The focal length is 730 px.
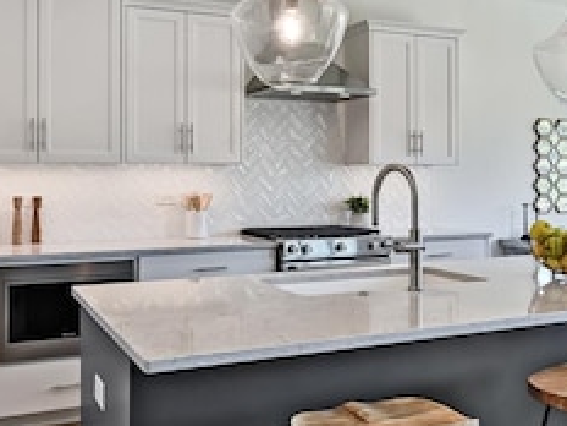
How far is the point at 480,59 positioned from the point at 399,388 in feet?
14.0

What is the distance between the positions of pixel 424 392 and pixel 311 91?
8.97 ft

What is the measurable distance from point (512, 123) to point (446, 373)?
4204 millimetres

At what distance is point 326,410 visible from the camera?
202 centimetres

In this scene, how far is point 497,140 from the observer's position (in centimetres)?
596

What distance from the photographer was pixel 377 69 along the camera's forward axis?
16.2 ft

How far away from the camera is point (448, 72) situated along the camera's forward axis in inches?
206

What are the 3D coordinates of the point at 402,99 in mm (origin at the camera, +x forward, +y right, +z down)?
(5053, 812, -792)

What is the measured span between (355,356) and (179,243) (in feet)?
7.28

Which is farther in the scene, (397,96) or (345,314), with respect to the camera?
(397,96)

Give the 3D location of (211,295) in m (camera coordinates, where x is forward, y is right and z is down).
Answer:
(2.40, -0.24, 0.27)

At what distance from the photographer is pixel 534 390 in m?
2.11

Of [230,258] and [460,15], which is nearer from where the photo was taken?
[230,258]

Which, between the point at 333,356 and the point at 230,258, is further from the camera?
the point at 230,258

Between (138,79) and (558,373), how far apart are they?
2877 mm

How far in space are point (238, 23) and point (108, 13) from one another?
1.93 m

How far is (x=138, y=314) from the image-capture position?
6.77 ft

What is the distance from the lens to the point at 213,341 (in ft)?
5.73

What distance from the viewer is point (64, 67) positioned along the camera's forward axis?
3.95 m

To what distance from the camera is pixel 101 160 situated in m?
4.09

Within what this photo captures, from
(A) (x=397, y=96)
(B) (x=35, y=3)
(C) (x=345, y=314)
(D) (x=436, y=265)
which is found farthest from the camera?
(A) (x=397, y=96)

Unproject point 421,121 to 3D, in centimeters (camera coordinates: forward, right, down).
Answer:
(513, 96, -65)

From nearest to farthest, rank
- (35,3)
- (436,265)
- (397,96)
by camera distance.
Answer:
(436,265), (35,3), (397,96)
